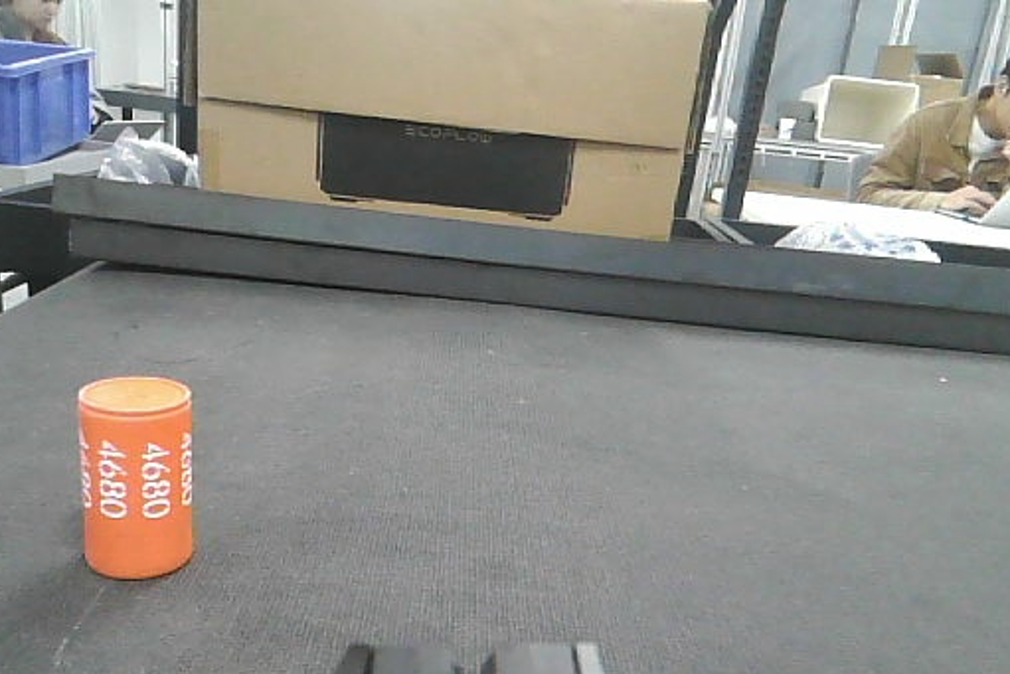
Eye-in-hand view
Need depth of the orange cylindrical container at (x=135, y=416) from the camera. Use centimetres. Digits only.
39.3
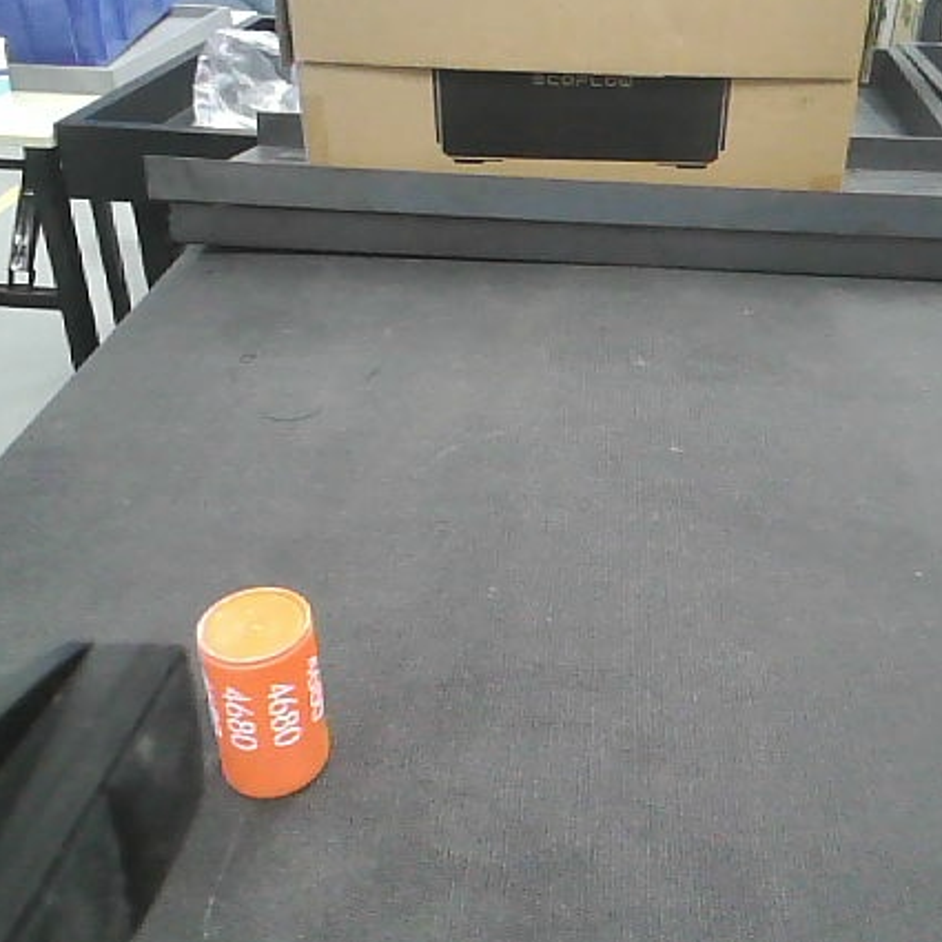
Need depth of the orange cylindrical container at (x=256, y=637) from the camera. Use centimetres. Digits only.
43.4
